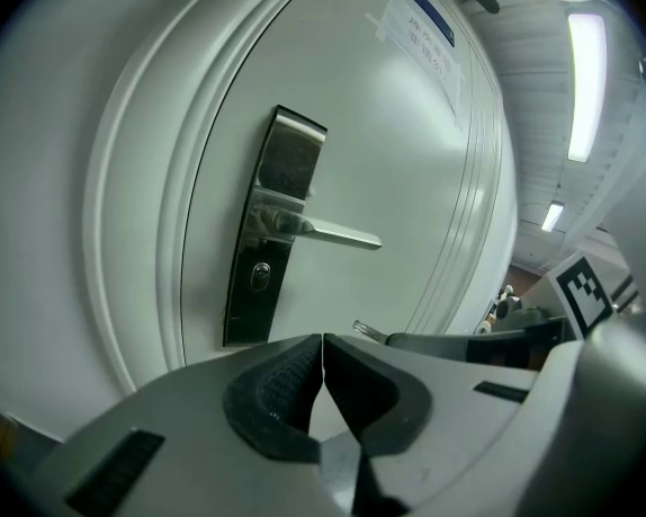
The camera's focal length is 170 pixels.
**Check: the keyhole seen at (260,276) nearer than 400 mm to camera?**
Yep

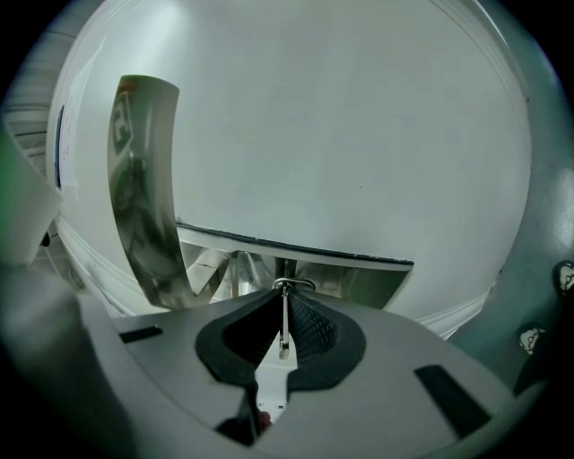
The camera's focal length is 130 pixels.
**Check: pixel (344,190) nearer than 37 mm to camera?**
Nope

